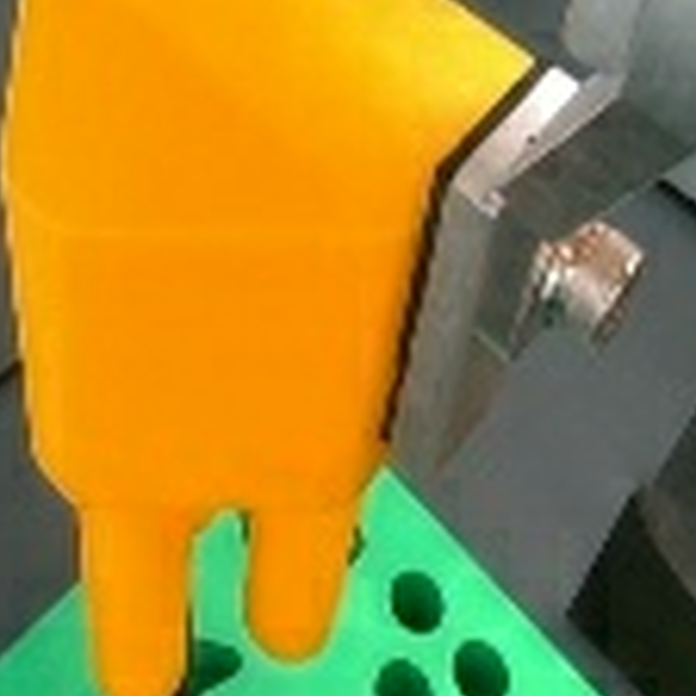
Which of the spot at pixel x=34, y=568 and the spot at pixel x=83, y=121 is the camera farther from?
the spot at pixel x=34, y=568

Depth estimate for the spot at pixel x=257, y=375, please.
approx. 12.3 centimeters

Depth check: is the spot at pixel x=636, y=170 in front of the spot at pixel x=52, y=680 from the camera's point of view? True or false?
true

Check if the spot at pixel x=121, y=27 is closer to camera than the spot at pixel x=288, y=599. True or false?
true

